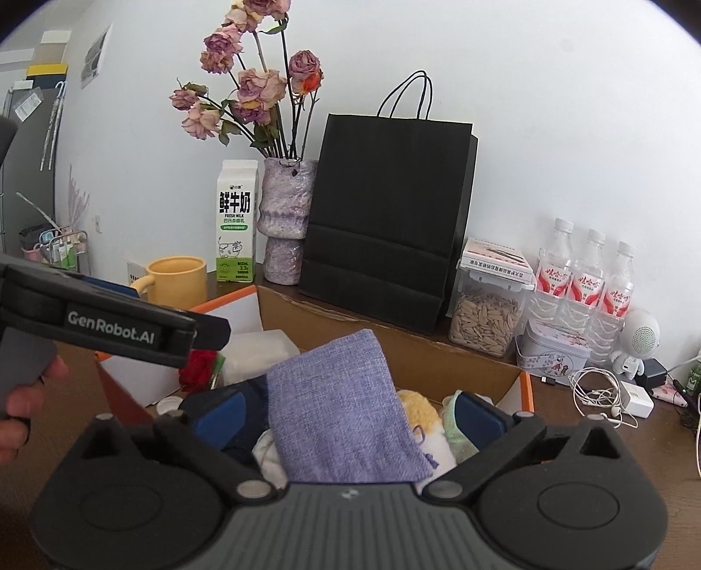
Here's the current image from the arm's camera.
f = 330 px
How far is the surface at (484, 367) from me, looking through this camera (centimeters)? 30.4 cm
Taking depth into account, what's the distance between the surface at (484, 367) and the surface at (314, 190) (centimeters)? 40.2 cm
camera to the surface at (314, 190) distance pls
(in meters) 0.530 m
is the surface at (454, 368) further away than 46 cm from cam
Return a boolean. false
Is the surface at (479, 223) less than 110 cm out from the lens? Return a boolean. true
